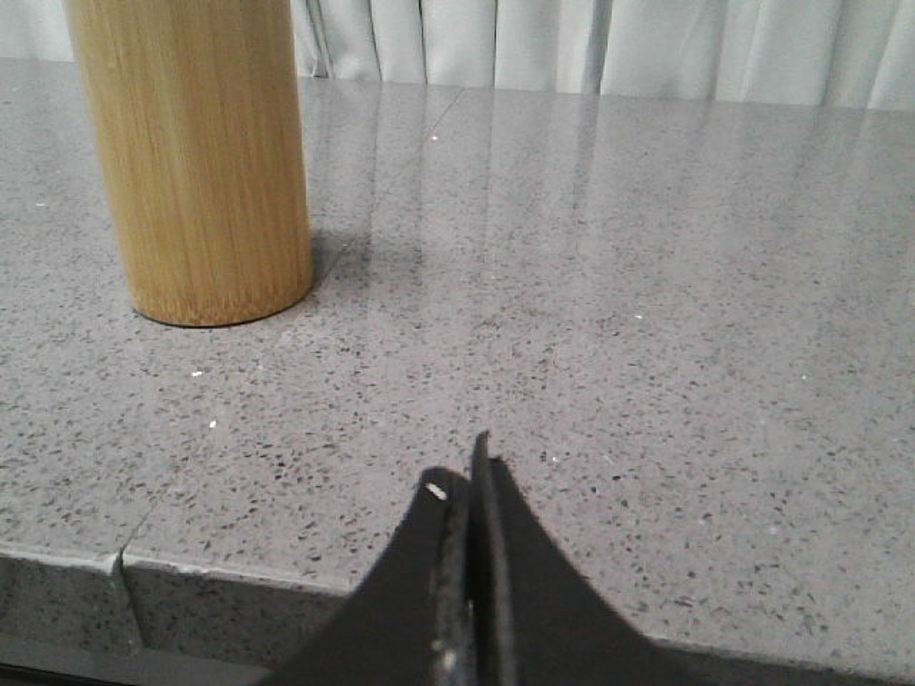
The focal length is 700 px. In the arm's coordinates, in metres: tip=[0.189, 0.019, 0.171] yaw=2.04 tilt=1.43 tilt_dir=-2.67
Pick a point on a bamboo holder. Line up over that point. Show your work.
Bamboo holder: at (193, 159)
Spot straight below the gripper: below the image
Offset right in the image: about -0.099 m
Offset up in the image: about 0.171 m
Image right, in the arm's axes = (cos(yaw), sin(yaw)) = (cos(2.04), sin(2.04)) = (-0.452, 0.892)
Image up, in the arm's axes = (-sin(yaw), cos(yaw)) = (-0.892, -0.452)
Move = offset right * image right + offset up * image up = -0.099 * (-0.452, 0.892) + 0.171 * (-0.892, -0.452) = (-0.108, -0.166) m
New position = tip + move = (0.189, 0.019) + (-0.108, -0.166) = (0.081, -0.147) m
Distance to move = sqrt((-0.108)^2 + (-0.166)^2) = 0.198 m
Lined up already (within 0.02 m)? 0.198 >= 0.02, so no
